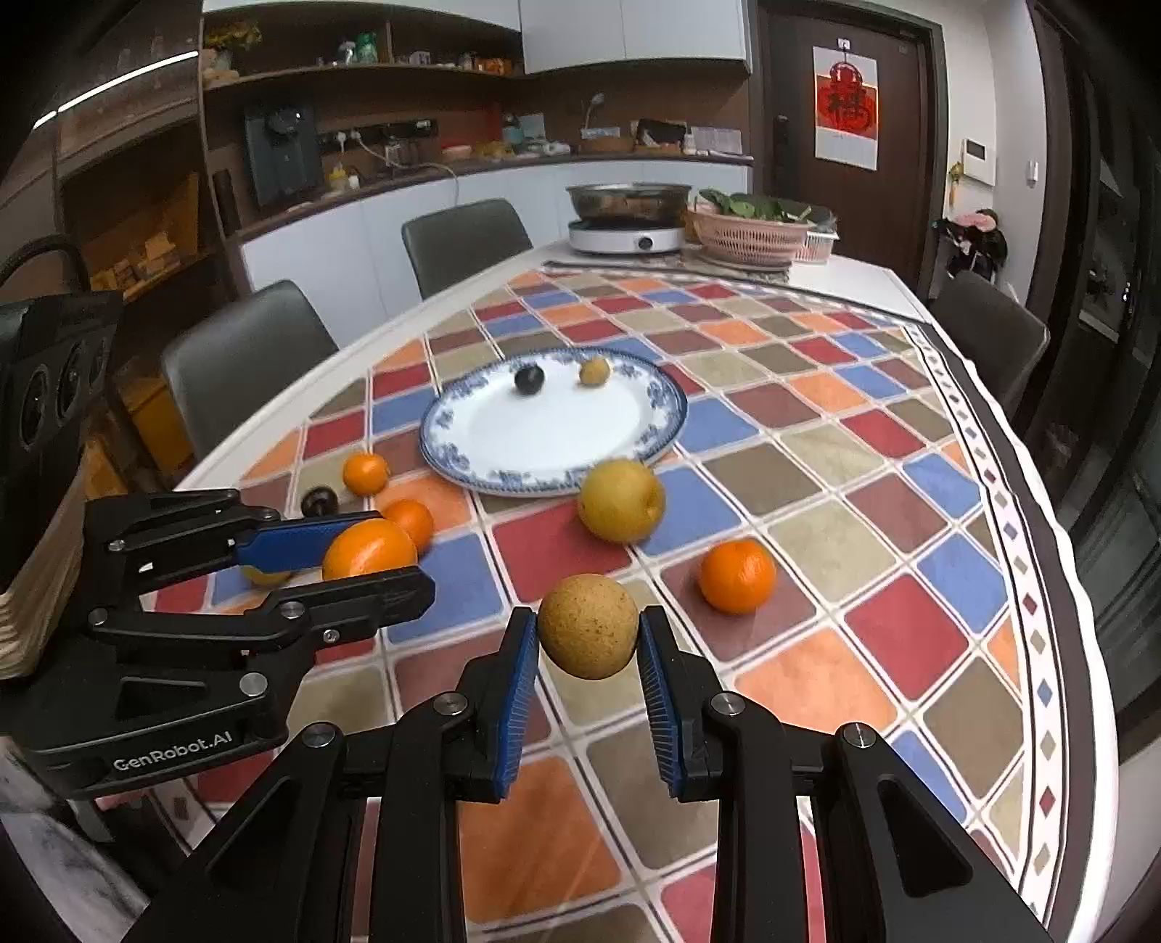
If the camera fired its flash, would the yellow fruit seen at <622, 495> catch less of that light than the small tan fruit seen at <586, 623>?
yes
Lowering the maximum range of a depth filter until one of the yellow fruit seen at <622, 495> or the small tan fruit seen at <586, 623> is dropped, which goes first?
the yellow fruit
